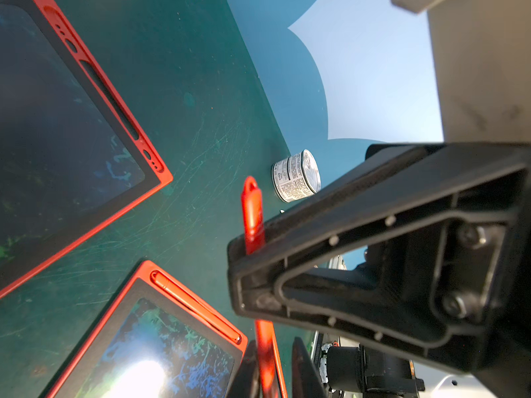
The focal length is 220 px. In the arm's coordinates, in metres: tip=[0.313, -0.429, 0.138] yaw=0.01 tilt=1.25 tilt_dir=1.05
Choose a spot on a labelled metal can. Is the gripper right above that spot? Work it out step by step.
Labelled metal can: pixel (295, 171)
Where the gripper would land: (277, 340)
Gap right in the picture ≈ 0.161 m
Gap up in the picture ≈ 0.221 m
Picture right, in the arm's axes = (cos(yaw), sin(yaw)) = (cos(0.01), sin(0.01)) = (1.000, 0.010)
Picture up, in the arm's axes = (-sin(yaw), cos(yaw)) = (-0.010, 1.000)
Move = gap right × picture right + gap up × picture up = 0.161 × (1.000, 0.010) + 0.221 × (-0.010, 1.000) = (0.159, 0.223) m
Target = tip + move = (0.313, -0.429) + (0.159, 0.223) = (0.472, -0.206) m
Length of the move = √(0.159² + 0.223²) = 0.274 m
Lined up (within 0.02 m)? 0.274 ≥ 0.02, so no
